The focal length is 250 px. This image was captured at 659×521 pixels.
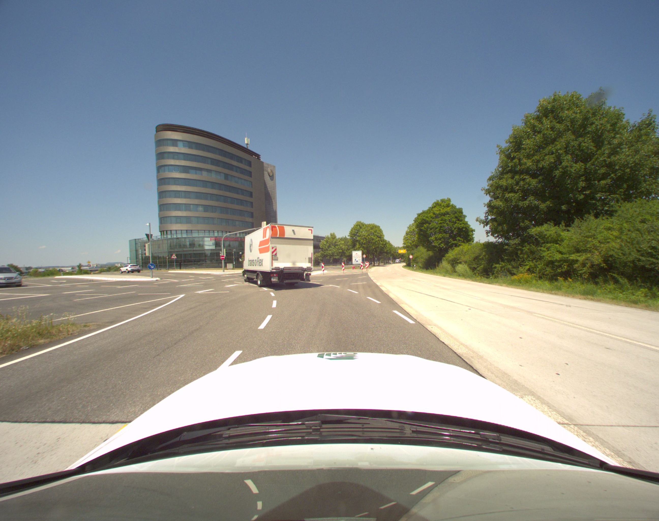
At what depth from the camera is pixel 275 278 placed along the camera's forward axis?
1313 centimetres

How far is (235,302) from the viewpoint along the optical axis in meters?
9.70

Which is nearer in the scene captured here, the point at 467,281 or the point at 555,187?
the point at 467,281

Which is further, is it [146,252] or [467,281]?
[146,252]

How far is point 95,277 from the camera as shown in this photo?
26225mm

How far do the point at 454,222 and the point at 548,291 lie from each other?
92.2ft

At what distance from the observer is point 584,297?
983 cm

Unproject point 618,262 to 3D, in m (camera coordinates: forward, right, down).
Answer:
(11.60, 13.41, 0.14)

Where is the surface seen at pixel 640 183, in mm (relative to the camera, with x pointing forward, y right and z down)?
(14959, 18598, -4516)

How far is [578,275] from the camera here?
1419cm

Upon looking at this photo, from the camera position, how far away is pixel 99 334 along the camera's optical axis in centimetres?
555

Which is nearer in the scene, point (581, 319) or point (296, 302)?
point (581, 319)

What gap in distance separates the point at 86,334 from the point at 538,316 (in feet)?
36.4

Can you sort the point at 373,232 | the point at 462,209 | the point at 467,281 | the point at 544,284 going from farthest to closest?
the point at 373,232
the point at 462,209
the point at 467,281
the point at 544,284

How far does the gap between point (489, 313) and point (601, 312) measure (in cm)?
344

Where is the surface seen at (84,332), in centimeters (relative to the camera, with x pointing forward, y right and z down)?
(580, -588, 171)

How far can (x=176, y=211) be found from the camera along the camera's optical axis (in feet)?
222

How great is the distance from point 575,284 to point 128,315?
19.8 meters

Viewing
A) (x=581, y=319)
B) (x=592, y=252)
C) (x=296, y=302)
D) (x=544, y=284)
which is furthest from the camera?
(x=544, y=284)

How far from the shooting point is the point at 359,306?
27.1 feet

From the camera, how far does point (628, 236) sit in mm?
11542

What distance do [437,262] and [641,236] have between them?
28242mm

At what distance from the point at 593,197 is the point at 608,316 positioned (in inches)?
647
